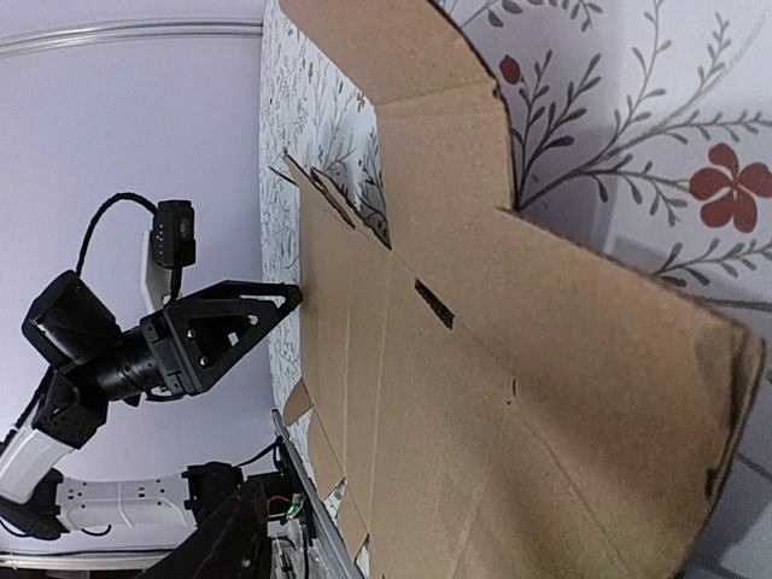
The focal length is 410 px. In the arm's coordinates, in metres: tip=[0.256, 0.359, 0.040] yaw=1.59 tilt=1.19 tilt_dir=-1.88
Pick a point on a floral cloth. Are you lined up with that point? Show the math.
Floral cloth: pixel (639, 101)
Going straight down, the gripper lands at: (491, 469)
Offset right in the picture: about 0.040 m
Offset up in the picture: about 0.088 m
Picture right, in the arm's axes = (cos(yaw), sin(yaw)) = (cos(1.59), sin(1.59)) = (-0.019, 1.000)
Picture up, in the arm's axes = (-sin(yaw), cos(yaw)) = (-1.000, -0.019)
Move = offset right * picture right + offset up * picture up = 0.040 * (-0.019, 1.000) + 0.088 * (-1.000, -0.019) = (-0.089, 0.038) m
Target = tip + move = (0.256, 0.359) + (-0.089, 0.038) = (0.167, 0.397) m
Length of the move = sqrt((-0.089)^2 + 0.038^2) = 0.097 m
Lined up (within 0.02 m)? 0.097 >= 0.02, so no
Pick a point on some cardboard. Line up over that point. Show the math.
Cardboard: pixel (532, 410)
Going straight down, the gripper lands at: (491, 469)
Offset right in the picture: about 0.016 m
Offset up in the picture: about 0.025 m
Picture right, in the arm's axes = (cos(yaw), sin(yaw)) = (cos(1.59), sin(1.59)) = (-0.019, 1.000)
Picture up, in the arm's axes = (-sin(yaw), cos(yaw)) = (-1.000, -0.019)
Move = offset right * picture right + offset up * picture up = 0.016 * (-0.019, 1.000) + 0.025 * (-1.000, -0.019) = (-0.025, 0.016) m
Target = tip + move = (0.256, 0.359) + (-0.025, 0.016) = (0.231, 0.375) m
Length of the move = sqrt((-0.025)^2 + 0.016^2) = 0.030 m
Lined up already (within 0.02 m)? 0.030 >= 0.02, so no
